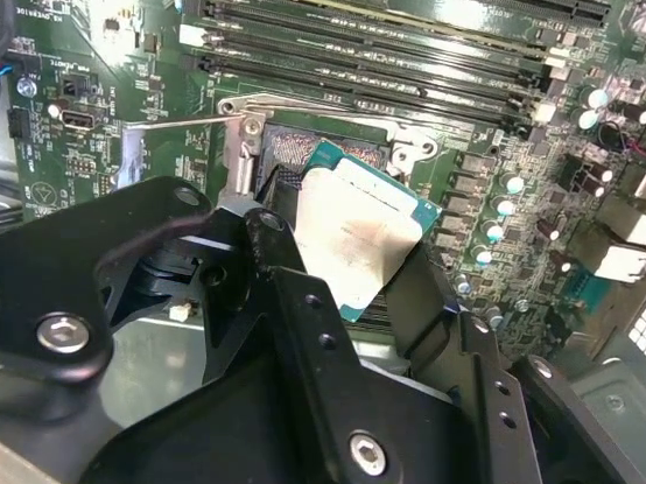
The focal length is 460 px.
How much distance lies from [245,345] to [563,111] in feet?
0.63

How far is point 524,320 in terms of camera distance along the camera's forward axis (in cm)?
27.0

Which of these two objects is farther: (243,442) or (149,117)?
(149,117)

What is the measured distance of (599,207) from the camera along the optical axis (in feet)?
0.78

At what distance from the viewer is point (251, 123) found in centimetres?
20.5

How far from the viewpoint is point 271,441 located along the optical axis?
0.07 metres

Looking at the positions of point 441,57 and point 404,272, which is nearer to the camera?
point 404,272

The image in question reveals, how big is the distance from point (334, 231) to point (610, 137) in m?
0.15

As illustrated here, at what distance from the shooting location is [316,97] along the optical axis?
8.14 inches

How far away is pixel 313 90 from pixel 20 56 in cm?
12.6

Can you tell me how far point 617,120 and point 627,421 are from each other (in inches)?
5.37

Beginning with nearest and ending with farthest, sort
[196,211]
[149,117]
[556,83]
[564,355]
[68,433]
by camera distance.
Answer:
[68,433], [196,211], [556,83], [149,117], [564,355]

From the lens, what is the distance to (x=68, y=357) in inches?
2.37

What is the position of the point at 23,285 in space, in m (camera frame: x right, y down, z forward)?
(-0.044, 0.006, 0.067)

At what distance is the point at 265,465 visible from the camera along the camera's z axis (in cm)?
6.4

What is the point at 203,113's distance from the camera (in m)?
0.21

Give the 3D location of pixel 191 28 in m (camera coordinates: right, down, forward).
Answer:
(-0.051, -0.082, 0.179)

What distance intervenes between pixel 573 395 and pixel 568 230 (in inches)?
6.20

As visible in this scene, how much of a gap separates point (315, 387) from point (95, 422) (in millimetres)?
31

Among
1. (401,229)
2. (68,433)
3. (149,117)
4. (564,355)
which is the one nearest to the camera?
(68,433)

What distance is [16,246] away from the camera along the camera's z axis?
7.3 cm

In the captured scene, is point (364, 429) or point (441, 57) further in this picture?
point (441, 57)

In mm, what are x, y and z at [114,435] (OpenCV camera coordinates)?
(-29, 27, 63)
